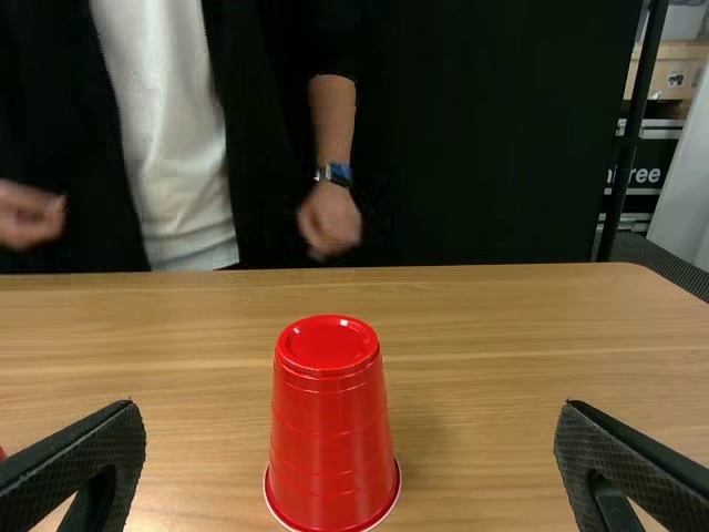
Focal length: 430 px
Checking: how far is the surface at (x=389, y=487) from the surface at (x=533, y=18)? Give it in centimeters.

~75.5 cm

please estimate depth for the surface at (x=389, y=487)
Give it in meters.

Looks like 0.282 m.

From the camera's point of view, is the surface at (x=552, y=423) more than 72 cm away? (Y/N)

N

